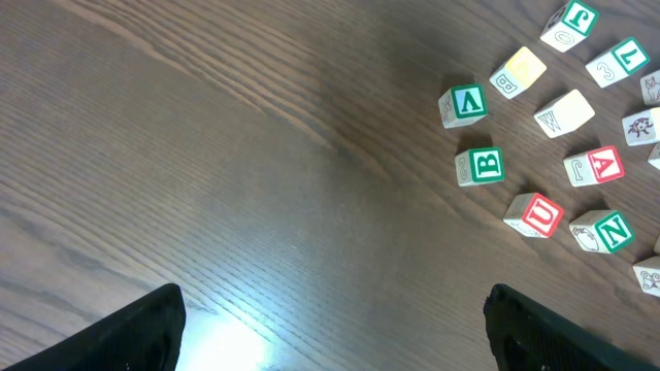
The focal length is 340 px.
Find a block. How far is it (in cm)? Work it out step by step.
Position in the image: (521, 70)
Edge pixels: (506, 62), (530, 86)
Span in the image = sqrt((530 - 506)**2 + (86 - 62)**2) = 34 px
True span ~ 3.1 cm
Distance = focal length * true span / span in the image = 340 * 3.1 / 34 = 31.0 cm
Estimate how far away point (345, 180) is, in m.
0.318
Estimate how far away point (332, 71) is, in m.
0.329
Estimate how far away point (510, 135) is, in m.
0.332
